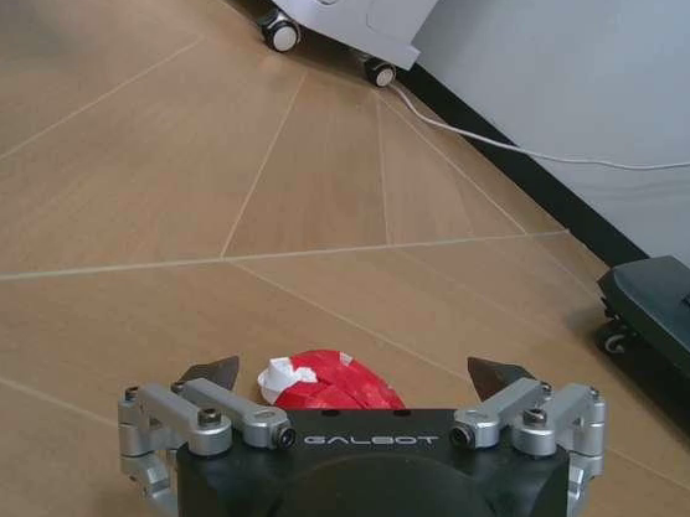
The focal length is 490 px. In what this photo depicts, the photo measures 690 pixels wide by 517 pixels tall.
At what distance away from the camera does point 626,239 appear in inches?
35.39

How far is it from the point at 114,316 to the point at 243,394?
7.7 centimetres

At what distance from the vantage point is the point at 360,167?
601 mm

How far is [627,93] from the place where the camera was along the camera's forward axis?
2.920 ft

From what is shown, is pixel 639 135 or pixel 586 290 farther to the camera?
pixel 639 135

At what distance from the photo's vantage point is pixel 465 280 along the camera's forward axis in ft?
1.72

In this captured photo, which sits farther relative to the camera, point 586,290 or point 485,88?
point 485,88

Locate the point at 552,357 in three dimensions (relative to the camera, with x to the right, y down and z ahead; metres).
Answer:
(0.213, 0.102, 0.504)

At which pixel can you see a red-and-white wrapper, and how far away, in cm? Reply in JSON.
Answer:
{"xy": [320, 382], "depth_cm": 23.8}

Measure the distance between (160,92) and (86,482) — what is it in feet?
1.23

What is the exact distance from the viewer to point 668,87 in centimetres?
85.1

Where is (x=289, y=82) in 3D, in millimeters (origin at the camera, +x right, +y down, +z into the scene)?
(-81, -257, 702)

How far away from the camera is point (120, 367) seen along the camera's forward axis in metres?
0.22

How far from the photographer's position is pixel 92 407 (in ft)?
0.67

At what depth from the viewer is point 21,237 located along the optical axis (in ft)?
0.80

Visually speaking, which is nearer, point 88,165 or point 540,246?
point 88,165

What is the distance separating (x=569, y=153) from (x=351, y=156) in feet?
1.83

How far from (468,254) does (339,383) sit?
37.9cm
